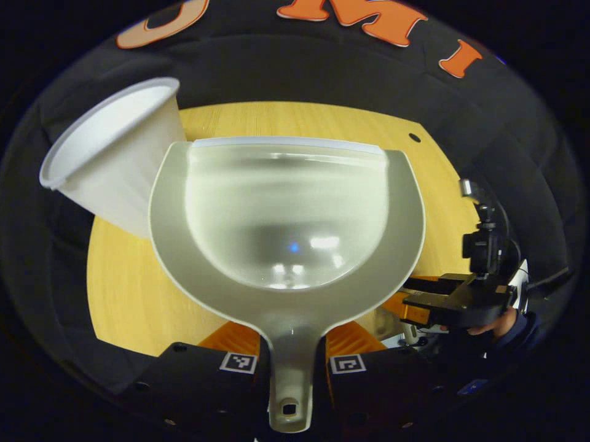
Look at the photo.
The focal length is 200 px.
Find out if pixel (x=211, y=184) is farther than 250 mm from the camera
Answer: No
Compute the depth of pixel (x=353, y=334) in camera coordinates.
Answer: 88 mm
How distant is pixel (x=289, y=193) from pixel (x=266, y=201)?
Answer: 20 mm
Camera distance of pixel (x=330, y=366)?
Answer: 60 mm
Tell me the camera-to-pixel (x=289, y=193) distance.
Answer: 163 mm
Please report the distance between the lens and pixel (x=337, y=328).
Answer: 96 mm
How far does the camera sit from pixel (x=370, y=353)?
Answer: 64 mm
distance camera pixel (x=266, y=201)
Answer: 161 mm
